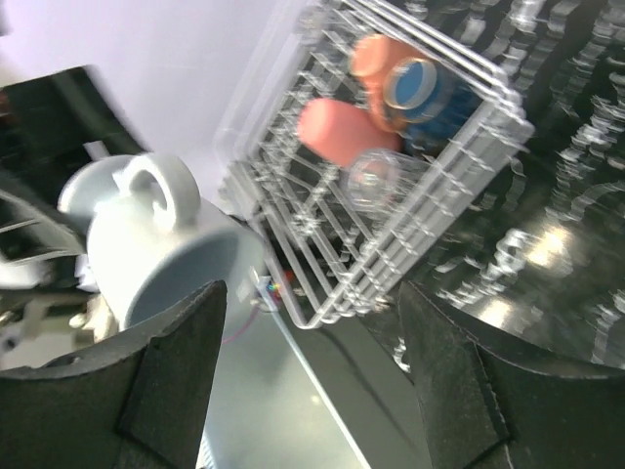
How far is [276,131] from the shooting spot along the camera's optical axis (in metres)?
0.72

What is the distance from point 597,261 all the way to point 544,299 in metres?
0.05

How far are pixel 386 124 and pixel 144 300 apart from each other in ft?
1.13

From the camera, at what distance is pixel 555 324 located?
333mm

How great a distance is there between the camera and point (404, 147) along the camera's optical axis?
0.47 meters

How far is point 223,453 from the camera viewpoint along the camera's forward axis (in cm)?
70.5

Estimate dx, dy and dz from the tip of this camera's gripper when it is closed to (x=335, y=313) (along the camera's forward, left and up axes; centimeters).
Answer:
(29.2, -2.4, -6.6)

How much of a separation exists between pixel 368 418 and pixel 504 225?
10.99 inches

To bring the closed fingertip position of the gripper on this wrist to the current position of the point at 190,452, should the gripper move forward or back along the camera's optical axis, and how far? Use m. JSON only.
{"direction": "back", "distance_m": 0.043}

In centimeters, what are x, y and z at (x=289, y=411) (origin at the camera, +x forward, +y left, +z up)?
(58.3, 4.1, -26.5)

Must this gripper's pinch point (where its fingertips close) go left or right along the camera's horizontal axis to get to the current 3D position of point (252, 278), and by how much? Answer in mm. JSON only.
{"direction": "left", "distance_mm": 32}

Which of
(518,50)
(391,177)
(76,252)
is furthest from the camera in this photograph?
(518,50)

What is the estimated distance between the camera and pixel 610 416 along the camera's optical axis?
47 mm

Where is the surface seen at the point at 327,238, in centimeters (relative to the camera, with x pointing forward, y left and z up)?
(57.5, -1.7, 0.0)

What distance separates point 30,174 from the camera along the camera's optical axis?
0.828 ft

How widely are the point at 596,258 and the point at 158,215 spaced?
340 mm

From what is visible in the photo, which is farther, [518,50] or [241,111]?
[241,111]

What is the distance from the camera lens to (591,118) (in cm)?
33.5

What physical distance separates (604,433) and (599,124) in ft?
1.22

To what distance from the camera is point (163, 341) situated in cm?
8.8

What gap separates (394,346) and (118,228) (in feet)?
1.20

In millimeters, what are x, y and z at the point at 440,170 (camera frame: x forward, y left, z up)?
(314, -103, 56)

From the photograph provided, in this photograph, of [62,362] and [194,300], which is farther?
[194,300]

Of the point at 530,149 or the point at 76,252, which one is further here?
the point at 530,149

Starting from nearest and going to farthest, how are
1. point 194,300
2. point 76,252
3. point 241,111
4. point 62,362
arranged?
point 62,362
point 194,300
point 76,252
point 241,111

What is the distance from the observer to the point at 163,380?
8.8 cm

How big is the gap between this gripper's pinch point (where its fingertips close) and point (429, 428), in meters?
0.06
